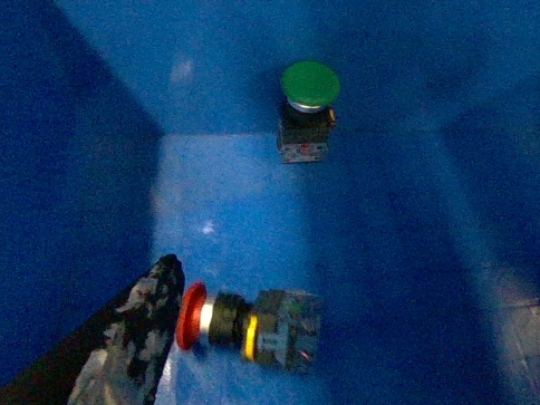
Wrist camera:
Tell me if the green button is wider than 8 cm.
no
